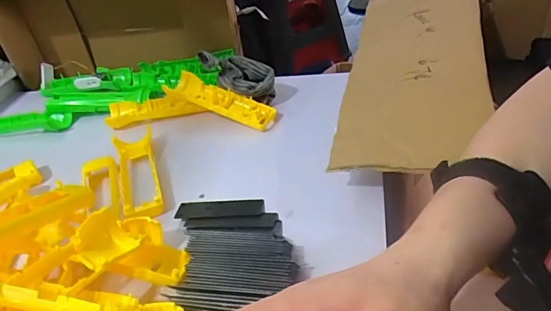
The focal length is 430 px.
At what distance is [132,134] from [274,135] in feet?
0.70

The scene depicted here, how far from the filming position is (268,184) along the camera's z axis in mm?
490

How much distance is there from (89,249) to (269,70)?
0.34 meters

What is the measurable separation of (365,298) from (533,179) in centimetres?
14.8

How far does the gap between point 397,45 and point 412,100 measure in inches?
4.98

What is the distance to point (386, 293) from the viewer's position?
0.21 meters

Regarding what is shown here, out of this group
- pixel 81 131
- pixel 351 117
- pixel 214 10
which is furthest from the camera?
pixel 214 10

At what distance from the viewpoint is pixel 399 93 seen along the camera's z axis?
1.492 feet

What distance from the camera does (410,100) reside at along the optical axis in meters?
0.44

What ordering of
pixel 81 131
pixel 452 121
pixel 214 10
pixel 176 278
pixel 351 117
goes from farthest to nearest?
pixel 214 10
pixel 81 131
pixel 351 117
pixel 452 121
pixel 176 278

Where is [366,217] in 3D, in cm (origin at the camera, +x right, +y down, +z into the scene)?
(9.1, 6.2, 43.0)

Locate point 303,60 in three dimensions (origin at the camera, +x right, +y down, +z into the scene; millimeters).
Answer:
(132, -449, 2025)

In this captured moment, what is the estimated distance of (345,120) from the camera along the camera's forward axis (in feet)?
1.52

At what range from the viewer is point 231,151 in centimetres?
56.0

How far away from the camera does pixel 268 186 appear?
19.16 inches

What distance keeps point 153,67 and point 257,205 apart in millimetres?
475

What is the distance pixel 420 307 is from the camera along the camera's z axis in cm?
20.4

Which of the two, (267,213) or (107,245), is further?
(267,213)

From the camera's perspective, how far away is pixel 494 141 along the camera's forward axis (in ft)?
1.08

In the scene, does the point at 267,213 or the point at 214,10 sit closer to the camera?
the point at 267,213

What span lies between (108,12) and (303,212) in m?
0.53

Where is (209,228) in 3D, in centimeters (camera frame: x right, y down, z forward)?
(-6.6, 7.2, 42.5)

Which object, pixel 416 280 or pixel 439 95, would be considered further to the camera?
pixel 439 95
